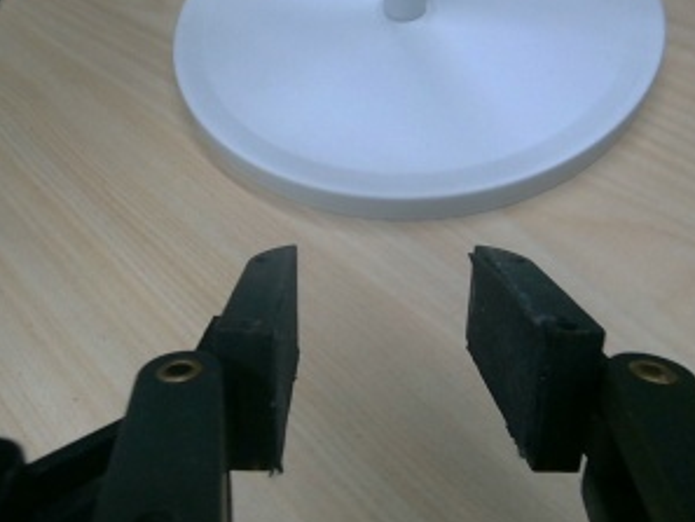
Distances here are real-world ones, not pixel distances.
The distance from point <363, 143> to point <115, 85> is 12.6 cm.
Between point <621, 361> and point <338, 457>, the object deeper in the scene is point <338, 457>.
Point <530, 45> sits 20.5 cm from the camera.
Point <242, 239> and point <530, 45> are 13.9 cm apart.
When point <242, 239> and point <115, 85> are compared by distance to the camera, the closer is point <242, 239>.
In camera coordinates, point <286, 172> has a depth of 18.3 cm.
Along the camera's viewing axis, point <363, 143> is 18.8 cm out.
